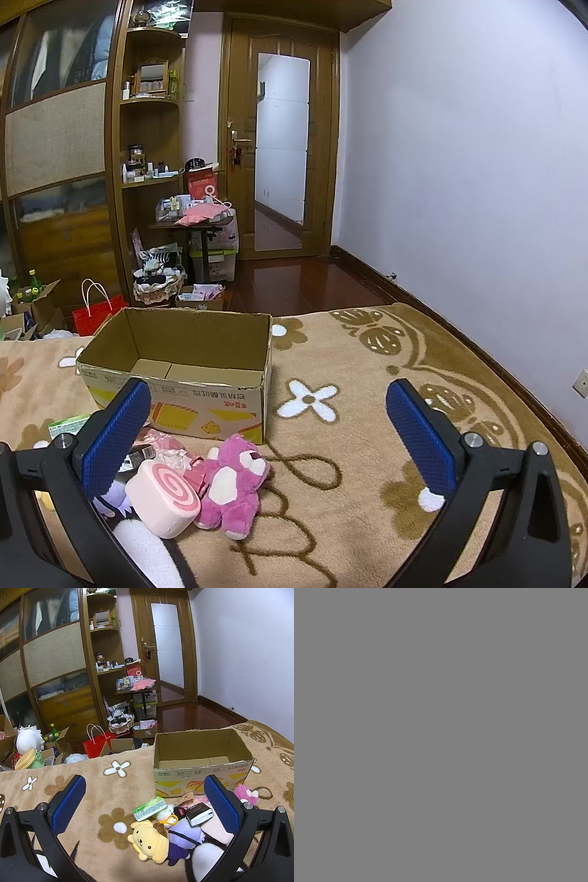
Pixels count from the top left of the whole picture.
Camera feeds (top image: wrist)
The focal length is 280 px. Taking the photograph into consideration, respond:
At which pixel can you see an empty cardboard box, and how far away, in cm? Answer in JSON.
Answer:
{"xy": [179, 385], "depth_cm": 26.3}

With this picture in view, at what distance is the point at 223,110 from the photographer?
1.574 metres

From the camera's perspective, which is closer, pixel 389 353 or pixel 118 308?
pixel 389 353

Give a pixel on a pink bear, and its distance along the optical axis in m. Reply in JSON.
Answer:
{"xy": [234, 484], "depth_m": 0.228}

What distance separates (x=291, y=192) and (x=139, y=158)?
1.182 meters

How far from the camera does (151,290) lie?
3.977ft

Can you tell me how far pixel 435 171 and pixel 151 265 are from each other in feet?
5.118

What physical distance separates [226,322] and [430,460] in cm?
35.5

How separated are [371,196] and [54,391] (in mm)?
1960

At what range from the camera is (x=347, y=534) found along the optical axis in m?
0.207

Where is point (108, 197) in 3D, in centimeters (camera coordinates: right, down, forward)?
(-88.1, -47.8, 107.3)

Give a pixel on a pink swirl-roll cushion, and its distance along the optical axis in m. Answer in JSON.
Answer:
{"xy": [164, 500], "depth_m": 0.182}

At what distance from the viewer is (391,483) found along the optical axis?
0.260 m

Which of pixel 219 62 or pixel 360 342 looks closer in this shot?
pixel 360 342

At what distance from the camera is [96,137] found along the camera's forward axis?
0.916 m

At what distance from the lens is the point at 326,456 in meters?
0.298

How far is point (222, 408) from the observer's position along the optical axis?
0.279m

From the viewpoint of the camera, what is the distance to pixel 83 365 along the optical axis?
0.259 meters

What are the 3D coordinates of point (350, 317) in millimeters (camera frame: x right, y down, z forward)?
(124, 49, 598)

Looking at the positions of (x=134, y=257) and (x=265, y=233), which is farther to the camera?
(x=265, y=233)
